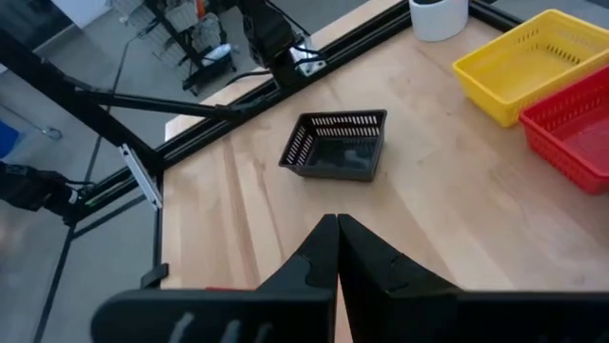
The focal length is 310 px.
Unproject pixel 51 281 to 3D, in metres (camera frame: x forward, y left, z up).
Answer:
(2.080, 1.722, -0.729)

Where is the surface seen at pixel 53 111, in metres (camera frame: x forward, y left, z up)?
(3.864, 3.176, 0.782)

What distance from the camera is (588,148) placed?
0.358 metres

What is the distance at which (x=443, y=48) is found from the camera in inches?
21.97

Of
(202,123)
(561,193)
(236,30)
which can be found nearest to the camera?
(561,193)

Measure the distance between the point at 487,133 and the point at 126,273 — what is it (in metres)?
2.024

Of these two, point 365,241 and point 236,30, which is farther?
point 236,30

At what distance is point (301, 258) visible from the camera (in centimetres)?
7.2

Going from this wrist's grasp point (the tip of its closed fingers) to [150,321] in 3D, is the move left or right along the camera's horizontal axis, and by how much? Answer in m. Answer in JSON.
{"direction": "left", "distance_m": 0.029}

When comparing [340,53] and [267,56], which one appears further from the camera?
[340,53]

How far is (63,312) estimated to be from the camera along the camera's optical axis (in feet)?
6.111

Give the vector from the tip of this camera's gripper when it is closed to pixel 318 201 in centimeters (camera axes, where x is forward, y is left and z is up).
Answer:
(37.4, -0.9, -2.4)

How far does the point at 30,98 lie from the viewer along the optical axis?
163.94 inches

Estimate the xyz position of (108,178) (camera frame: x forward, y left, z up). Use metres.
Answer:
(0.751, 0.483, -0.011)

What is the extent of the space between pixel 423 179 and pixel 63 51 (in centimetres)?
704.0

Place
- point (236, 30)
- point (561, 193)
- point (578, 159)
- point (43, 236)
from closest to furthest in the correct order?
point (578, 159) < point (561, 193) < point (43, 236) < point (236, 30)

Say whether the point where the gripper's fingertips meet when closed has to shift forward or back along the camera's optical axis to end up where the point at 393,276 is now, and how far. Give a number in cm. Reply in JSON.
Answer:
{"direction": "back", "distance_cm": 4.6}

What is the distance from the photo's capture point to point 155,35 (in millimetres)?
2369

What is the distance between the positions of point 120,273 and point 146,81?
7.073 feet

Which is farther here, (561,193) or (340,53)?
(340,53)

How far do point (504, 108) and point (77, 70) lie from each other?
5.742m

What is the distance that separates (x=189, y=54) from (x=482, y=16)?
2.452m

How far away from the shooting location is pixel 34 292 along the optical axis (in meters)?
2.093

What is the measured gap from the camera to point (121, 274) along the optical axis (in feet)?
6.007

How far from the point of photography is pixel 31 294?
6.853 ft

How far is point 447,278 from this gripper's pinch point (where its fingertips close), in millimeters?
301

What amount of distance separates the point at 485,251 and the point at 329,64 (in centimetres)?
46.2
